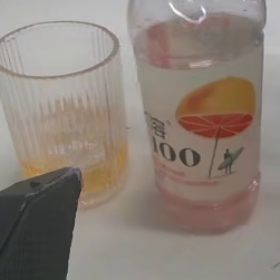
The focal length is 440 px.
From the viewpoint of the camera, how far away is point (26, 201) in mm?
76

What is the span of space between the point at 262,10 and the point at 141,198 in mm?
141

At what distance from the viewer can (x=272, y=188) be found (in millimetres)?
276

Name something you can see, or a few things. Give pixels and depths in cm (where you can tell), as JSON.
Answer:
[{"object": "glass", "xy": [63, 107]}, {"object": "juice bottle", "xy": [202, 120], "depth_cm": 20.0}]

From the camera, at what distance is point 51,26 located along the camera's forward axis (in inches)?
10.36

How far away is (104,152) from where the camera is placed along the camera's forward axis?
24.6cm

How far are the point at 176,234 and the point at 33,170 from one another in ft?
0.291

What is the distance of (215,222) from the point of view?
0.799 feet

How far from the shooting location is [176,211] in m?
0.248

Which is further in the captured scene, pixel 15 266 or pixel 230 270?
pixel 230 270

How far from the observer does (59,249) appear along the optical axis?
87mm

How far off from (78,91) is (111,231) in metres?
0.086

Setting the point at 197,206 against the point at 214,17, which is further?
the point at 197,206

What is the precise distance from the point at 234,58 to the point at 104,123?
8.2 centimetres

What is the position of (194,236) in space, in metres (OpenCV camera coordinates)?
(0.031, 0.055, 0.251)

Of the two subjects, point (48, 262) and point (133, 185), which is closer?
point (48, 262)

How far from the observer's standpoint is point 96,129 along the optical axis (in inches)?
9.27

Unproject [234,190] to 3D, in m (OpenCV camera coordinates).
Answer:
(0.050, 0.027, 0.231)
